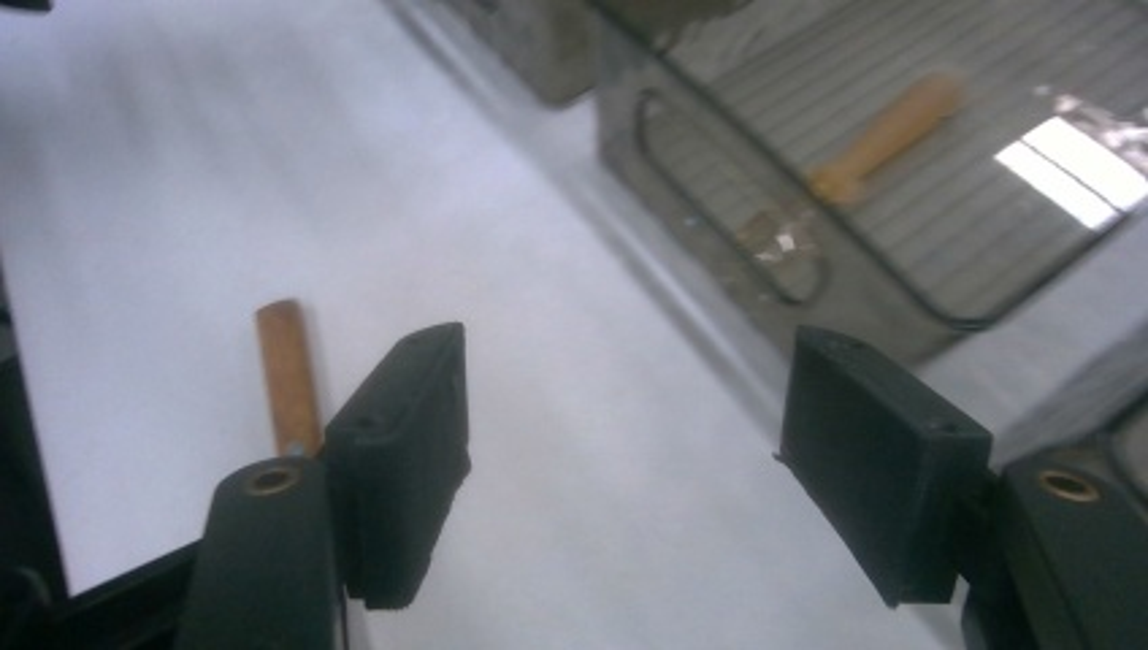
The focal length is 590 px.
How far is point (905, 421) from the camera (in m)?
0.070
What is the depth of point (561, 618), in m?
0.179
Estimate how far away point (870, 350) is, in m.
0.088
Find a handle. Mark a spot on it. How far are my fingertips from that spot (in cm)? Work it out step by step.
Where the fingertips would meet: pixel (619, 359), depth ≈ 11.2 cm
Handle: pixel (280, 329), depth ≈ 21.7 cm
Ahead = object depth − fingertip depth = 21.7 − 11.2 = 10.5 cm
Right of the fingertips ≈ -11.7 cm
Down from the fingertips ≈ -0.5 cm
Distance = √(ahead² + right² + down²) = √(10.5² + (-11.7)² + (-0.5)²) = 15.7 cm
